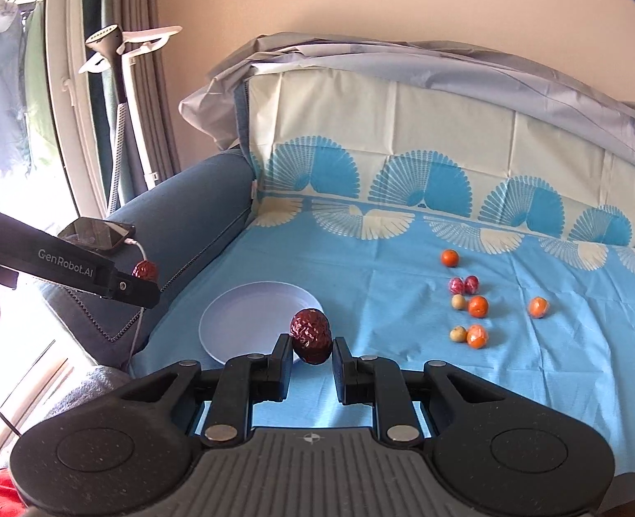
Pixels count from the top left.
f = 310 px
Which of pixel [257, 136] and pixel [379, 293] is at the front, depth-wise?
Pixel [379, 293].

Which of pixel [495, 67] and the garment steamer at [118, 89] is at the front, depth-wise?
Pixel [495, 67].

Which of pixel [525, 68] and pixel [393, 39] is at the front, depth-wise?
Pixel [525, 68].

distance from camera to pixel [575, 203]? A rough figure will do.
62 cm.

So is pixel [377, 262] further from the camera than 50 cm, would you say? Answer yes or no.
Yes.

